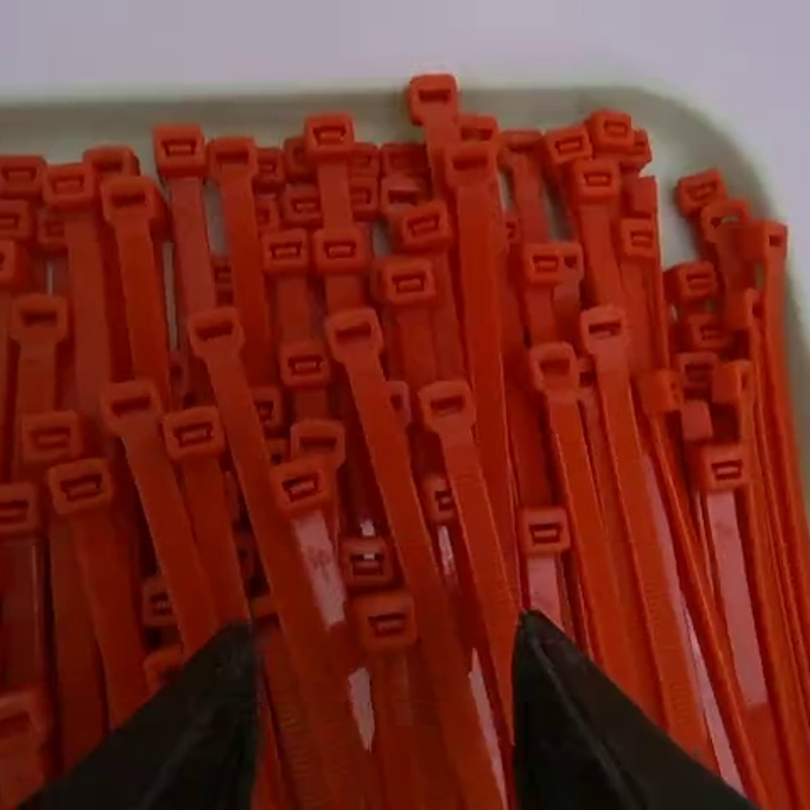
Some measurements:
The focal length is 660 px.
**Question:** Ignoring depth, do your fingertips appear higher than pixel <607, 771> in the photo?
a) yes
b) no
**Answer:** a)

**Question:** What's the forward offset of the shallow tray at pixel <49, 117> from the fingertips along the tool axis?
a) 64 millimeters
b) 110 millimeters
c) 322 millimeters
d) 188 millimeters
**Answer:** a)

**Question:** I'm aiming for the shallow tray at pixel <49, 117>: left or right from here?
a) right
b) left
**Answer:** b)

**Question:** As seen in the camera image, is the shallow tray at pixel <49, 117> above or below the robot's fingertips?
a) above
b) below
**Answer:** a)

